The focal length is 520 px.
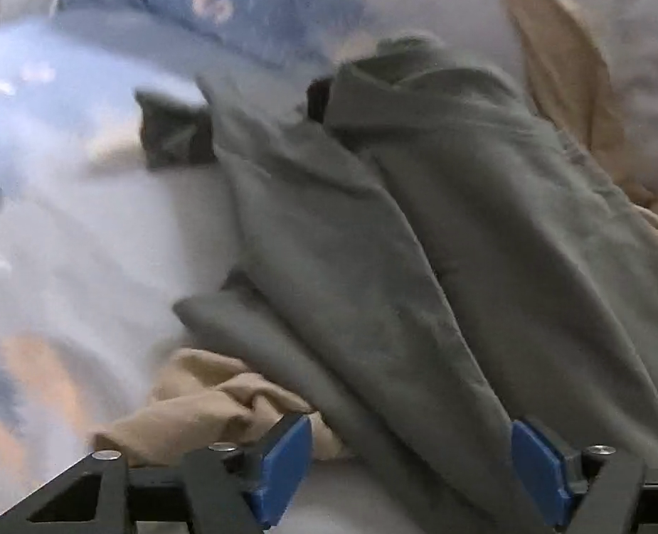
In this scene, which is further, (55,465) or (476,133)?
(476,133)

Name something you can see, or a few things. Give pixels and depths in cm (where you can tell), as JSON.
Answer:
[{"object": "crumpled dark grey garment", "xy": [441, 247], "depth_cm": 23.1}, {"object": "tan garment", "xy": [206, 400]}]

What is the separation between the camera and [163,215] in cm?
33.5

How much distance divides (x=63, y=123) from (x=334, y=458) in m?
0.385

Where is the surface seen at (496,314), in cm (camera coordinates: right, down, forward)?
(6.6, 1.9, 20.6)

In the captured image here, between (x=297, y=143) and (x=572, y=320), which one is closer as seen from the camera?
(x=572, y=320)

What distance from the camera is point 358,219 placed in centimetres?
25.1

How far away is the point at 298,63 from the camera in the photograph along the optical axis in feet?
1.754

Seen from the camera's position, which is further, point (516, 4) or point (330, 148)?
point (516, 4)

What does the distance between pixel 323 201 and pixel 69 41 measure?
553 mm

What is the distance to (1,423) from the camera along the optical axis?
19.7 cm

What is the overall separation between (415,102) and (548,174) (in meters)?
0.076

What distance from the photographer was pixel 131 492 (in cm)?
8.3

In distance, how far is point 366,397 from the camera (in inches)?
8.08

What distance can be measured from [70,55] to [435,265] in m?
0.560

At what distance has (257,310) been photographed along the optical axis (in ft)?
0.807

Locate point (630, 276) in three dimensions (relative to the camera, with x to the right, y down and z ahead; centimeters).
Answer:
(12.0, 0.3, 19.2)

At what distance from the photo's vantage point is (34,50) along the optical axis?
57.9cm
